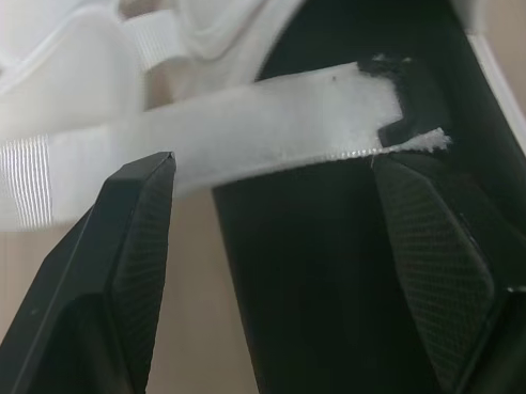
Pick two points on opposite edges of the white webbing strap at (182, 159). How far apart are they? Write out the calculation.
True size ≈ 2.4 cm
Opposite edges: (170, 106), (189, 191)
Size in pixels = √((189 - 170)² + (191 - 106)²) = 87 px
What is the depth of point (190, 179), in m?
0.109
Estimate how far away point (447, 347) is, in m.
0.068
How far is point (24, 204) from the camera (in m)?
0.123
